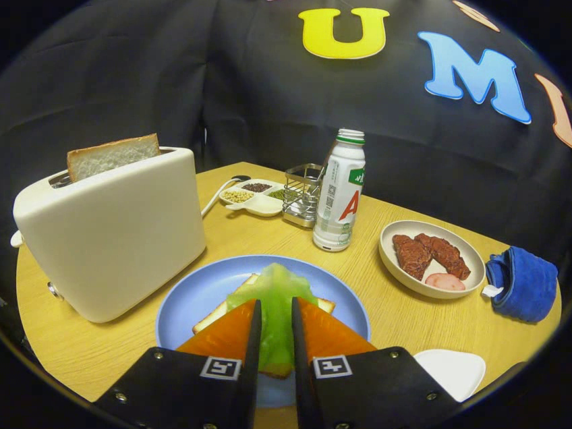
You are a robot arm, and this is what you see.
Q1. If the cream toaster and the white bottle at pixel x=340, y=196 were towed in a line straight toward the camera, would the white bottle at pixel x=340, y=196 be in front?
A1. no

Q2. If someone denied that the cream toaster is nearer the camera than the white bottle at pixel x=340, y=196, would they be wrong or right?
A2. wrong

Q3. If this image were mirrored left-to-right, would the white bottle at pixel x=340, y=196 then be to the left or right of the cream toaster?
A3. left

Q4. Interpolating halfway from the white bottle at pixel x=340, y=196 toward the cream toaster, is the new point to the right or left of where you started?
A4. left

